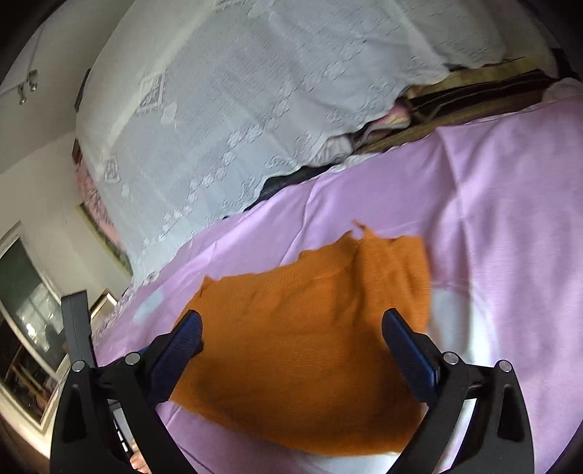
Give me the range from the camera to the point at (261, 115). About 51.4 centimetres.
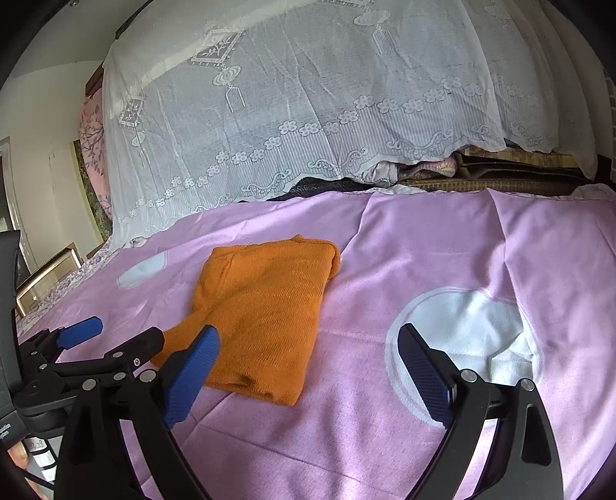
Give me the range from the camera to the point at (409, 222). About 36.3 centimetres.
